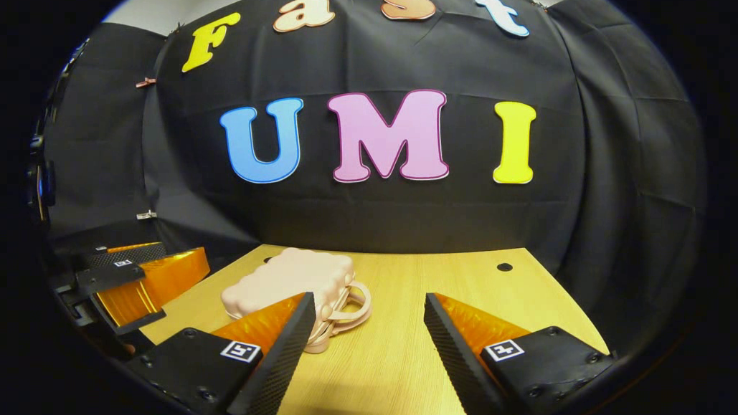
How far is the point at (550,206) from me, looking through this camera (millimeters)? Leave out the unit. 659
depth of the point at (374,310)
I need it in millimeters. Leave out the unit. 536
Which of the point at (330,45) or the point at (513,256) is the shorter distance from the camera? point at (330,45)
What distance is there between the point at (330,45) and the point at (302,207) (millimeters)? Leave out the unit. 632
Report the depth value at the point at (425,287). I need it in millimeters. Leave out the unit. 617
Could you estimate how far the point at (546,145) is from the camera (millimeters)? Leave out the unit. 585
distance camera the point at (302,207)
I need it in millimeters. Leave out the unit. 778
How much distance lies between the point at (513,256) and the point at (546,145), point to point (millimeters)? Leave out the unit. 464
